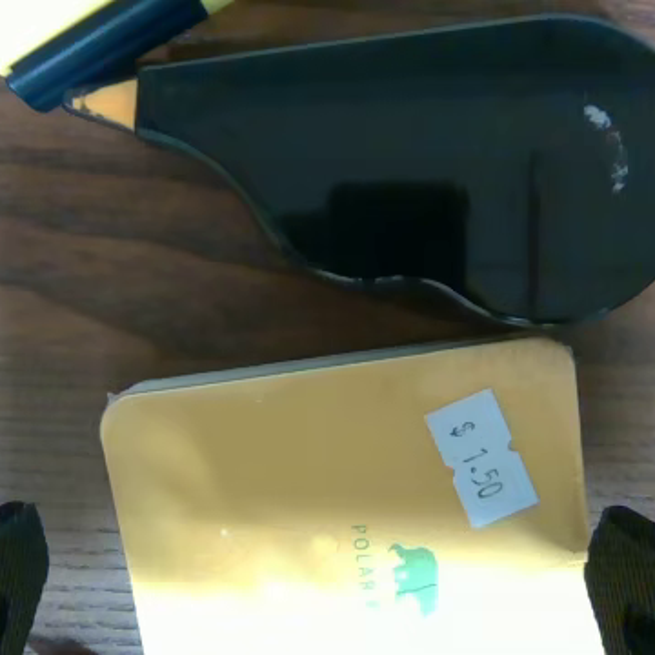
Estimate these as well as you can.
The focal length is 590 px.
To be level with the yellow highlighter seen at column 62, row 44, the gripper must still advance 2.9 centimetres.
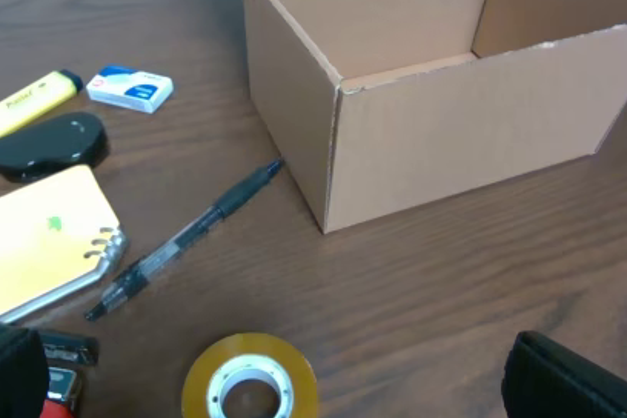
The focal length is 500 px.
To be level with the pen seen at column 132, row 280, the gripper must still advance 13.4 centimetres.
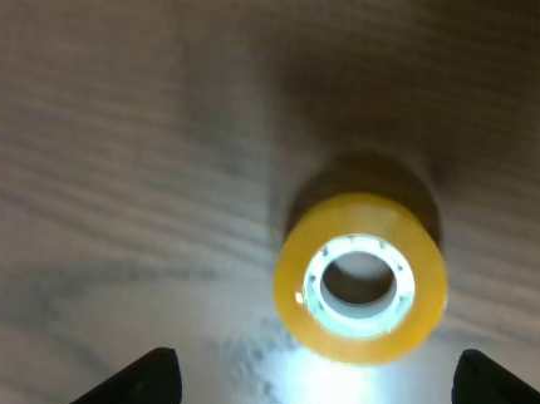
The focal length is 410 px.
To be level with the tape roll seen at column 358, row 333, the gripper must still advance 3.4 centimetres.
